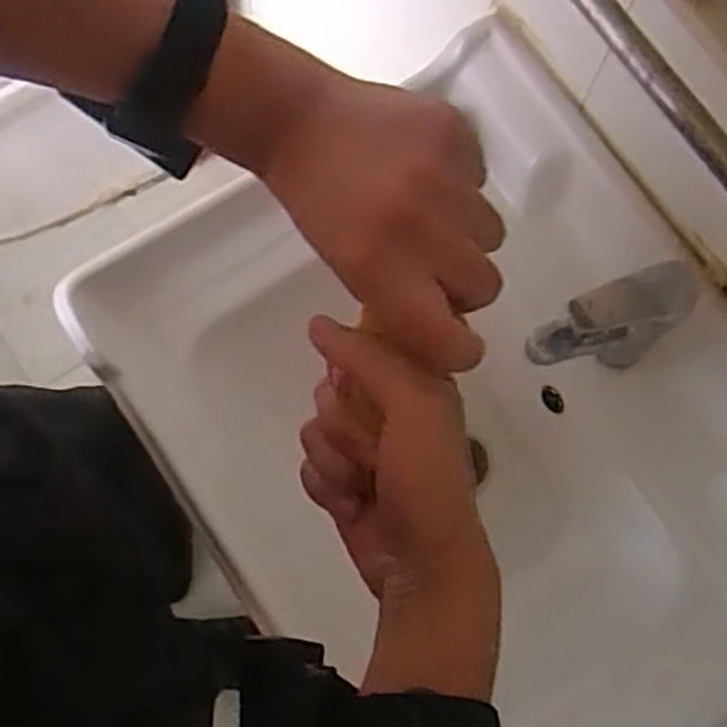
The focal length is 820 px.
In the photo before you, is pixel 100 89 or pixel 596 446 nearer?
pixel 100 89

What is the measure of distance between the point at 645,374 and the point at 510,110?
0.265 meters

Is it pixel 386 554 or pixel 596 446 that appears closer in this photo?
pixel 386 554

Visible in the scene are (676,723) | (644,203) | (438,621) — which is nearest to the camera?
(438,621)

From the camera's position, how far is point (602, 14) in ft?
1.746

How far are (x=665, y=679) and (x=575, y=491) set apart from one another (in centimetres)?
18.4

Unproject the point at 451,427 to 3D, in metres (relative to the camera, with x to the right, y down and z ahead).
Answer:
(0.038, 0.028, 0.356)

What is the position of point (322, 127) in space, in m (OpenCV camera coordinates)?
(-0.018, -0.100, 0.368)

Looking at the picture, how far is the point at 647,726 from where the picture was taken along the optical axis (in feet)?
2.070

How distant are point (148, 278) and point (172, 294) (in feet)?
0.079

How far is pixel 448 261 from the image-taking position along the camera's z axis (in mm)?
355

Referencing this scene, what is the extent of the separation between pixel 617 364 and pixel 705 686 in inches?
11.15

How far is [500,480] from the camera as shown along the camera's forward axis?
31.32 inches

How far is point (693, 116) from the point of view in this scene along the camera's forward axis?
1.660 ft

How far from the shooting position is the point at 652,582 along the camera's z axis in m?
0.707

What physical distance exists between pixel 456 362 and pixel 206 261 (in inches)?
16.51

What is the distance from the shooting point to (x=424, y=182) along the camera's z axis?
0.346m

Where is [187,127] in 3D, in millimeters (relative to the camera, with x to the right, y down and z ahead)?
(-77, -102, 373)

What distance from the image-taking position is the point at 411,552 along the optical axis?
0.352 metres

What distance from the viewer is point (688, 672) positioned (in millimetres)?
652

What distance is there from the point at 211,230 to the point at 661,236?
1.261 feet

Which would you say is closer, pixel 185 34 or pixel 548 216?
pixel 185 34

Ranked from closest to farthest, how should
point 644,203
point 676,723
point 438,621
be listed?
1. point 438,621
2. point 676,723
3. point 644,203
